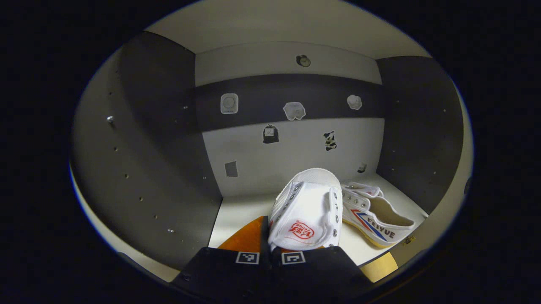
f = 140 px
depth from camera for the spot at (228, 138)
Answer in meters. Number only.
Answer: 0.269
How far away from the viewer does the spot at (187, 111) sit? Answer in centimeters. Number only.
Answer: 19.3
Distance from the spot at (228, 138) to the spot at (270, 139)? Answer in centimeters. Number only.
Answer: 8.7
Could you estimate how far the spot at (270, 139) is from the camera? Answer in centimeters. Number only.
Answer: 27.7
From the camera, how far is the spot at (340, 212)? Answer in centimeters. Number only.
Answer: 11.1
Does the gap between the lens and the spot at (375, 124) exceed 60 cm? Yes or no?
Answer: No
